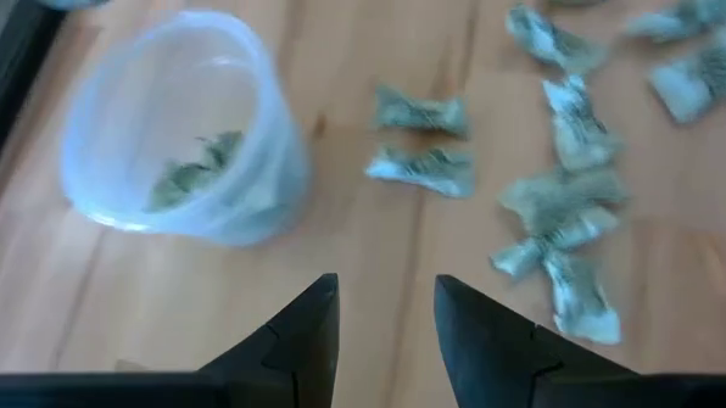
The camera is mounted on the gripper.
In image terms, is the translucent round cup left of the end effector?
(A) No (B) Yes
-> (B)
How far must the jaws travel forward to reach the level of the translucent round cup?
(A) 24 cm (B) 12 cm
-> (B)
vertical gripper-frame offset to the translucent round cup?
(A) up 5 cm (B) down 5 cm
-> (A)
